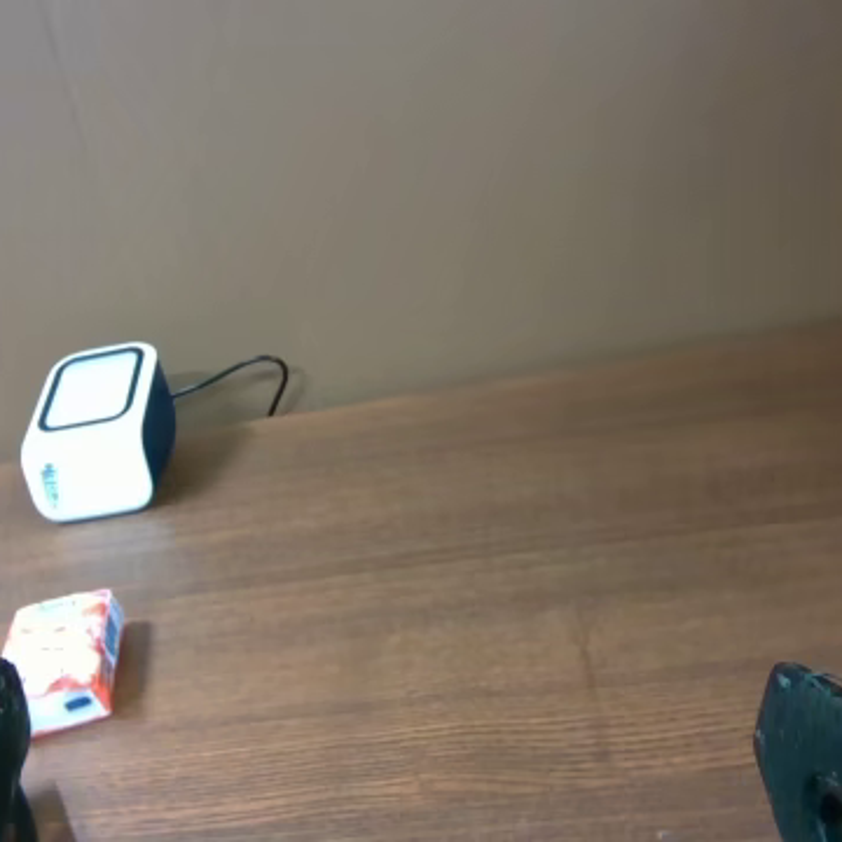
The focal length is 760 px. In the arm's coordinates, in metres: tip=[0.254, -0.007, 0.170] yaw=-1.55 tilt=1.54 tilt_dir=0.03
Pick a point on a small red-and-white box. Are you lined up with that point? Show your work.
Small red-and-white box: pixel (68, 627)
Spot straight below the gripper: below the picture
Error right in the picture ~ -0.195 m
Error up in the picture ~ 0.225 m
Picture right, in the arm's axes = (cos(yaw), sin(yaw)) = (cos(-1.55), sin(-1.55)) = (0.021, -1.000)
Picture up, in the arm's axes = (-sin(yaw), cos(yaw)) = (1.000, 0.021)
Move = error right * picture right + error up * picture up = -0.195 * (0.021, -1.000) + 0.225 * (1.000, 0.021) = (0.221, 0.200) m
Goal = tip + move = (0.254, -0.007) + (0.221, 0.200) = (0.475, 0.193) m
Length of the move = sqrt(0.221**2 + 0.200**2) = 0.298 m
Lined up (within 0.02 m)? 0.298 >= 0.02, so no
